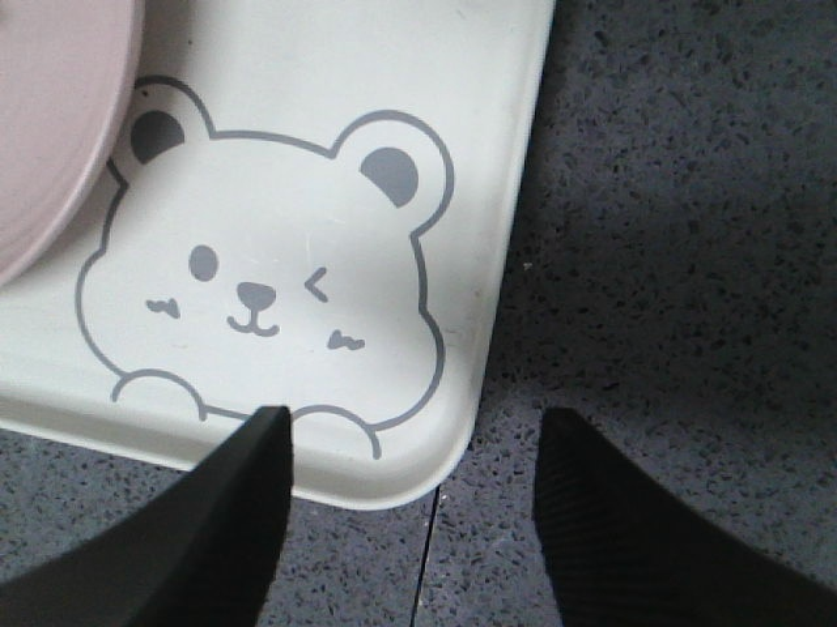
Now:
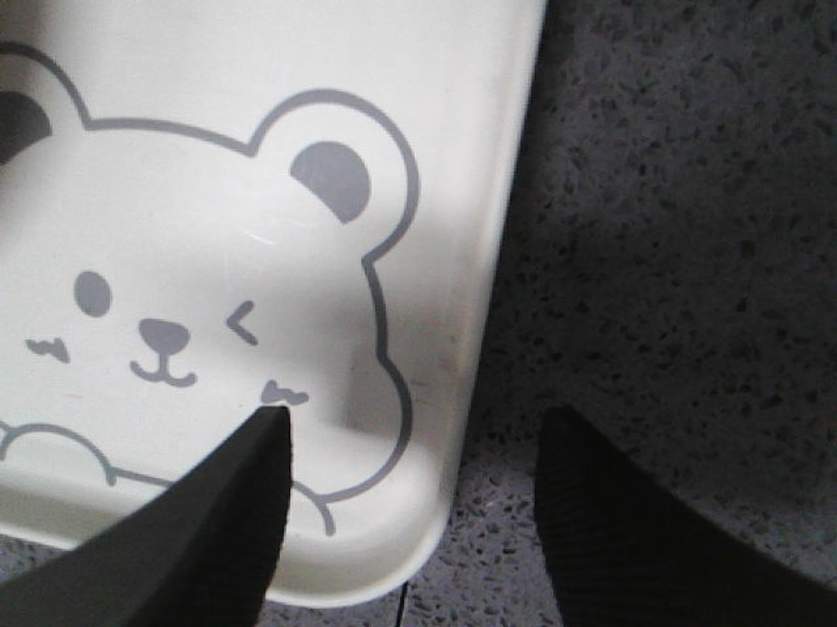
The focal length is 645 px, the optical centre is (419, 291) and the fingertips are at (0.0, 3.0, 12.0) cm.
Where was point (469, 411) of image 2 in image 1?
[488, 356]
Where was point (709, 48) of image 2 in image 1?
[660, 83]
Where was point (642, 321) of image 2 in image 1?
[619, 283]
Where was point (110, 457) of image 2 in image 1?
[204, 397]
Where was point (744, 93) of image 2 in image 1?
[686, 114]
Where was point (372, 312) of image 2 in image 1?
[416, 275]
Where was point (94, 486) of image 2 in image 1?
[190, 421]
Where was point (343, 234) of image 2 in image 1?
[396, 216]
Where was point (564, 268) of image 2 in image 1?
[560, 242]
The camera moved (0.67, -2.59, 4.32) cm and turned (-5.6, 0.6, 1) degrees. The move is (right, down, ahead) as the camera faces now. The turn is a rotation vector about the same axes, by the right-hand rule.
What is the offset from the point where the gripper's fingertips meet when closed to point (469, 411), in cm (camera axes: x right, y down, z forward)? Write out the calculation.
In image 1: (488, 356)
Lens distortion: small
Corrected for the turn = (488, 356) rotated by (5.6, -0.6, -1) degrees = (481, 292)
Parallax in y = 292 - 411 = -119 px
Pixels from centre = 292 - 291 = 1 px
Depth = (focal length * move down - pixels from centre * move ahead) / parallax = (645 * (-2.59) - 1 * 4.32) / (-119) = (-1670.55 - 4.32) / (-119) = -1674.87 / (-119) = 14.1 cm
Right of the camera = (x - centre x) * depth / focal length = (469 - 419) * 14.1 / 645 = 1.1 cm
Down from the camera = (y - centre y) * depth / focal length = (411 - 291) * 14.1 / 645 = 2.6 cm
Offset = (right, down, depth) - fingertips = (1.1, 2.6, 14.1) - (0.0, 3.0, 12.0) = (1.1, -0.4, 2.1) cm
Would the fingertips close on that exact spot? no
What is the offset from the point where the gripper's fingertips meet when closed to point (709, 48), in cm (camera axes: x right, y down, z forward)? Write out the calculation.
In image 1: (660, 83)
Lens distortion: small
Corrected for the turn = (660, 83) rotated by (5.6, -0.6, -1) degrees = (657, 8)
Parallax in x = 657 - 709 = -52 px
Pixels from centre = 657 - 419 = 238 px
Depth = (focal length * move right - pixels from centre * move ahead) / parallax = (645 * 0.67 - 238 * 4.32) / (-52) = (432.15 - 1028.16) / (-52) = -596.01 / (-52) = 11.5 cm
Right of the camera = (x - centre x) * depth / focal length = (709 - 419) * 11.5 / 645 = 5.2 cm
Down from the camera = (y - centre y) * depth / focal length = (48 - 291) * 11.5 / 645 = -4.3 cm
Offset = (right, down, depth) - fingertips = (5.2, -4.3, 11.5) - (0.0, 3.0, 12.0) = (5.2, -7.3, -0.5) cm
Would the fingertips close on that exact spot? no
